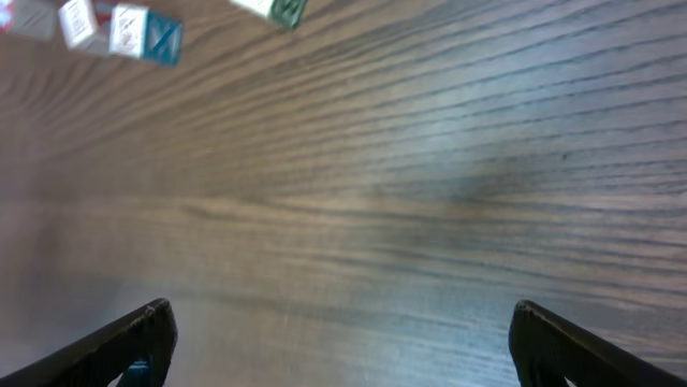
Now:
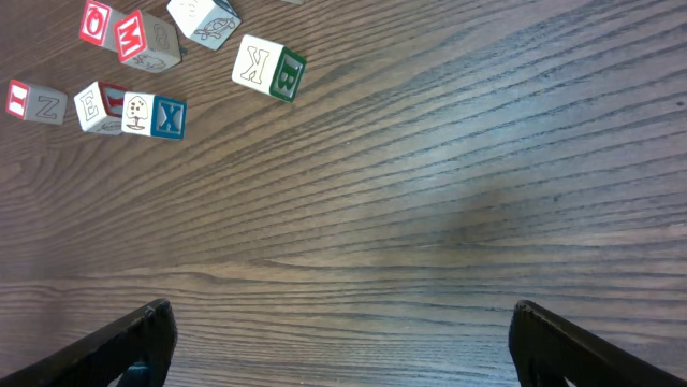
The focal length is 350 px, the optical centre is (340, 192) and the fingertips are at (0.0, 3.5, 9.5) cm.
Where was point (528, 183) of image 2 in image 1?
[538, 137]
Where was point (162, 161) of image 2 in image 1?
[156, 88]
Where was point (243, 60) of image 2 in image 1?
out of view
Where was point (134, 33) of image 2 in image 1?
out of view
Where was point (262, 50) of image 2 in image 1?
out of view
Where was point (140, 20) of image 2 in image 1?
out of view
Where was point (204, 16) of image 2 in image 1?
out of view
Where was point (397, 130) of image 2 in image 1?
[405, 69]
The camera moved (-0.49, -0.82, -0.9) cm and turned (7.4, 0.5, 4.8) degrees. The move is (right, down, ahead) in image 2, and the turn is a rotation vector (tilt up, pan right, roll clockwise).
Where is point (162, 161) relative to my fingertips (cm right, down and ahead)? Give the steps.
Same point in image 1: (156, 88)
Lens distortion: small, but there's too little parallax to triangulate reliably
Depth by eye ≈ 28.3 cm
Right of the camera = (x - centre x) * depth / focal length = (162 - 340) * 28.3 / 350 = -14.4 cm
Down from the camera = (y - centre y) * depth / focal length = (161 - 192) * 28.3 / 350 = -2.5 cm
From the fingertips = (right, down, depth) - fingertips = (-14.4, -2.5, 28.3) - (0.0, 3.5, 9.5) = (-14.4, -6.0, 18.8) cm
Between the fingers? no
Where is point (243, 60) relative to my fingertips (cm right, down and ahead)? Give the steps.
Same point in image 1: out of view, so can't triangulate
Depth by eye ≈ 21.3 cm
Right of the camera = (x - centre x) * depth / focal length = (243 - 340) * 21.3 / 350 = -5.9 cm
Down from the camera = (y - centre y) * depth / focal length = (60 - 192) * 21.3 / 350 = -8.0 cm
From the fingertips = (right, down, depth) - fingertips = (-5.9, -8.0, 21.3) - (0.0, 3.5, 9.5) = (-5.9, -11.5, 11.8) cm
Between the fingers? no
